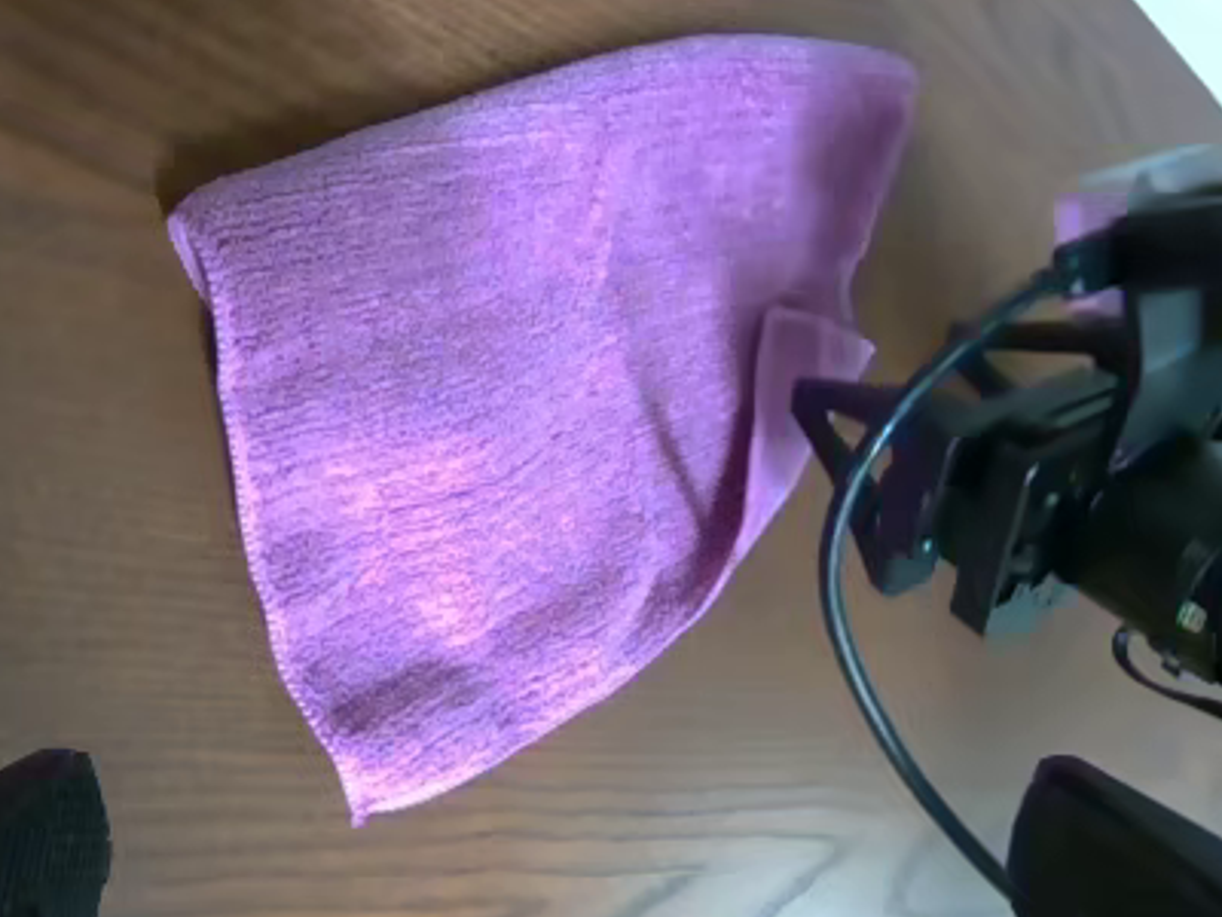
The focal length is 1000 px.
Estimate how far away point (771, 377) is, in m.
0.40
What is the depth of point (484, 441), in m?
0.31
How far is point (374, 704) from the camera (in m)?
0.29
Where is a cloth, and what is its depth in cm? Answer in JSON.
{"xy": [523, 285], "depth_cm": 31.4}
